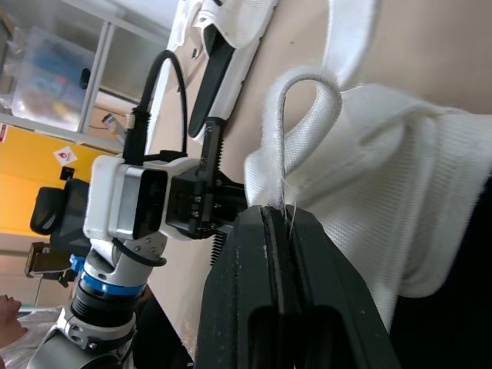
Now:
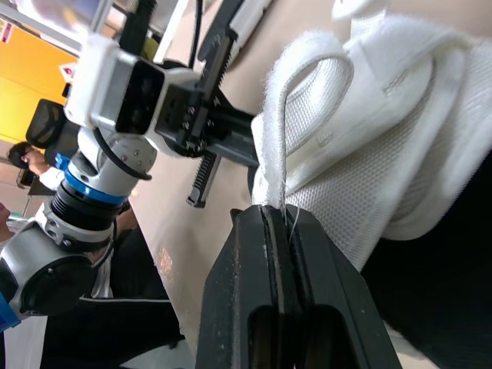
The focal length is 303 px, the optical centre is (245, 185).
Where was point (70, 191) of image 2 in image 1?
[89, 292]
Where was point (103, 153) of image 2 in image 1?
[117, 249]
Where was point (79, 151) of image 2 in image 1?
[92, 248]
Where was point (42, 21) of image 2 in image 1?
[36, 119]
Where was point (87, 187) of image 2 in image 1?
[105, 285]
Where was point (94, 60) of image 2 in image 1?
[105, 183]
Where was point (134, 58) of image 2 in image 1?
[140, 169]
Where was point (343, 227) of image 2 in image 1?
hidden
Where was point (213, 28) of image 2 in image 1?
[198, 105]
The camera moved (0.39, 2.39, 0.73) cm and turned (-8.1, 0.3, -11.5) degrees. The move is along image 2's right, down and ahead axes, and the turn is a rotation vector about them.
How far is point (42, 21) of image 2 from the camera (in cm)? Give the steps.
Same point in image 1: (36, 119)
Lens distortion: small
Corrected for the turn = (36, 119) rotated by (8.1, -0.3, 11.5) degrees = (45, 29)
Shift in y = 29 - 21 = 8 px, too small to triangulate
Depth ≈ 106.9 cm
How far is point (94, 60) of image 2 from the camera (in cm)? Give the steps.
Same point in image 1: (105, 183)
Lens distortion: small
Corrected for the turn = (105, 183) rotated by (8.1, -0.3, 11.5) degrees = (108, 111)
Shift in y = 111 - 60 = 51 px
Pixels from centre = 111 - 185 = -74 px
Depth = (focal length × move down - pixels from centre × move ahead) / shift = (303 × 2.39 - (-74) × 0.73) / 51 = (724.17 - (-54.02)) / 51 = 778.19 / 51 = 15.3 cm
